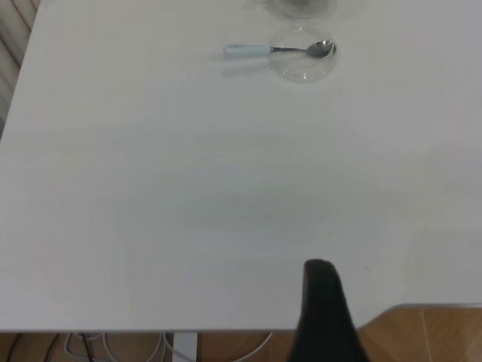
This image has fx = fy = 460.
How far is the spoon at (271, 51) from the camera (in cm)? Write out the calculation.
Physical span ≈ 14.0 cm
Edges: (224, 54), (335, 48)
Span in the image = √((335 - 224)² + (54 - 48)²) = 111 px
Depth = focal length · physical span / span in the image = 460 · 14.0 / 111 = 58.0 cm
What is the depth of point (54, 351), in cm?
115.1
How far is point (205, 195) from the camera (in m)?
0.505
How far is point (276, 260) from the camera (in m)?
0.470
